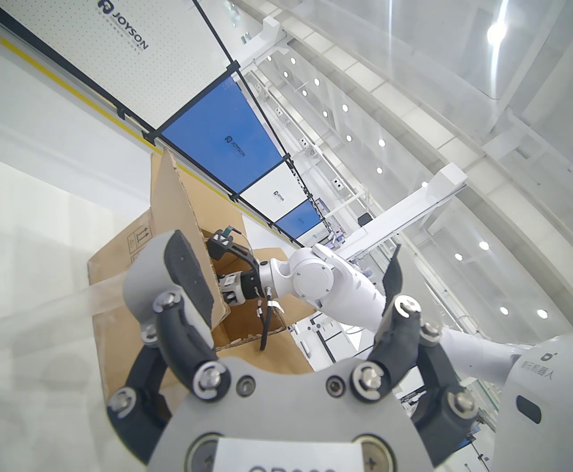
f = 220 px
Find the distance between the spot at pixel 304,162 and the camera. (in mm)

7086 millimetres

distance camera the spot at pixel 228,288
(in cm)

39 centimetres

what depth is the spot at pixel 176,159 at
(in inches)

91 inches

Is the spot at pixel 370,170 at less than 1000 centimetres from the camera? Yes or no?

yes

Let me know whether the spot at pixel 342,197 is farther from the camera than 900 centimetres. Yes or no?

no

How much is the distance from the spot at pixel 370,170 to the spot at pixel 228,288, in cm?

731 centimetres

